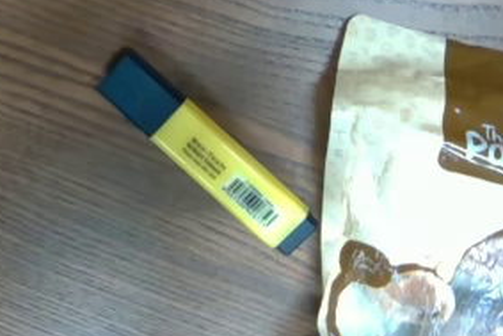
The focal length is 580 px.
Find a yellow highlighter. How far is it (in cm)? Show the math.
Pixel: (146, 98)
Endpoints: (112, 66), (302, 240)
Apparent span = sqrt((302 - 112)^2 + (240 - 66)^2) = 258 px
Physical span: about 11.4 cm
Depth = focal length * physical span / apparent span = 580 * 11.4 / 258 = 25.6 cm
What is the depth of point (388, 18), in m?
0.254
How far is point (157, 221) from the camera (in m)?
0.276
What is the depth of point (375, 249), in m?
0.246
